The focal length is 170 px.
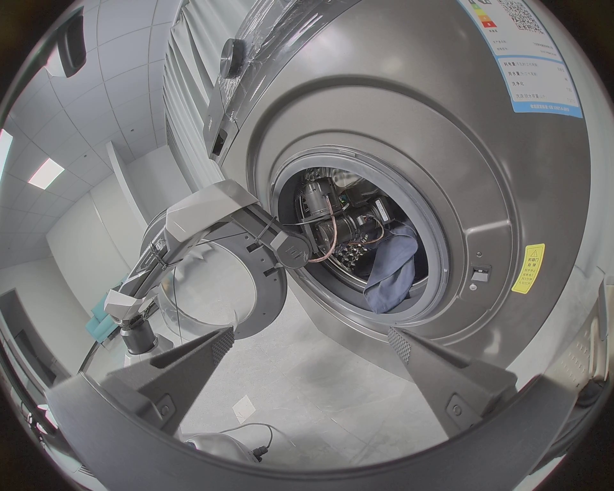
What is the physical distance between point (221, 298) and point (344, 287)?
34.1 centimetres

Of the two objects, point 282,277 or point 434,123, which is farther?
point 282,277

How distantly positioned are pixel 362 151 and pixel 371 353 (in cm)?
50.1

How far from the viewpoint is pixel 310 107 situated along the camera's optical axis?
14.4cm

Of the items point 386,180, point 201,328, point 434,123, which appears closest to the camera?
point 434,123

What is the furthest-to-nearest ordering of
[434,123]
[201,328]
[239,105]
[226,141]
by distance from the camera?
[201,328], [226,141], [239,105], [434,123]

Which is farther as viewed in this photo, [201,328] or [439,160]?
[201,328]

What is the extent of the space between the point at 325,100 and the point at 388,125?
0.067 m

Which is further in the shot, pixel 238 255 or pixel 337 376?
pixel 337 376

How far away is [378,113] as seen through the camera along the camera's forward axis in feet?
0.357

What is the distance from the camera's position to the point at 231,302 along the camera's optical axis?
44.0cm

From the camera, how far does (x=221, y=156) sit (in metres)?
0.340

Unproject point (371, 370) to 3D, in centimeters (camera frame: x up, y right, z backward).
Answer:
(-41.3, 20.8, -44.7)

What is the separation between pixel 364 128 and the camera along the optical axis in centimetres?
12.7

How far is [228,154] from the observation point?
0.306 meters

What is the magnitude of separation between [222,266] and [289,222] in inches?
8.05

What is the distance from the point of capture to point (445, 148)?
0.090m

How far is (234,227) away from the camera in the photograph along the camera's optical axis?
352 millimetres

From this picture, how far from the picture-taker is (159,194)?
8.417 ft

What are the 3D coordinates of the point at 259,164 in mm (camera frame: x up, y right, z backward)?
(145, -87, -274)

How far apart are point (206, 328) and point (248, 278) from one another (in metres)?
0.252

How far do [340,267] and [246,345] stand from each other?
706mm

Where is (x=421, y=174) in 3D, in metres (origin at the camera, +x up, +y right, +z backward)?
(0.060, 0.097, -0.118)
